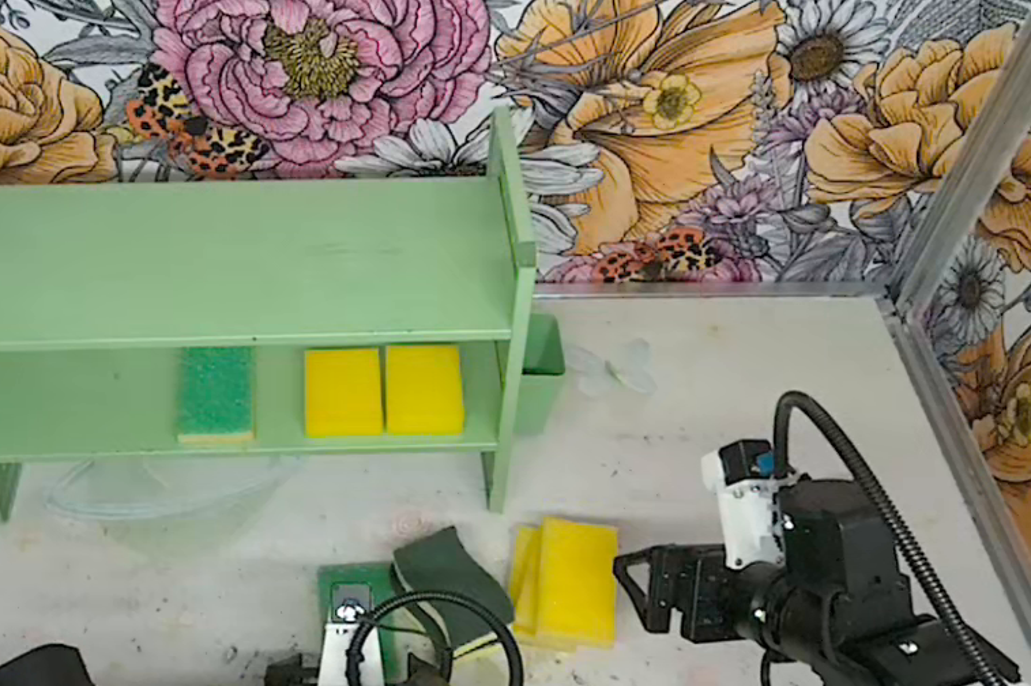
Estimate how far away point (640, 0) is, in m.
1.01
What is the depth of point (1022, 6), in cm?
101.3
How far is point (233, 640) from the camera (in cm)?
95.4
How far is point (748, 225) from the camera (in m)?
1.23
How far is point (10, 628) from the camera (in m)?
0.96
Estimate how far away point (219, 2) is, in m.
1.01
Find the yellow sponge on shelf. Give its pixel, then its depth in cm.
(424, 381), 95.6 cm
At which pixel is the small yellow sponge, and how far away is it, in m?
(342, 387), 0.951 m
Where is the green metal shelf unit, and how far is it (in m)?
(21, 355), 1.013 m
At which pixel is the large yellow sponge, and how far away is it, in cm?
(564, 599), 91.6 cm
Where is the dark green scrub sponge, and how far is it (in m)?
(440, 554), 0.962 m
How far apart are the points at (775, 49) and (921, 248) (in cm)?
34.5
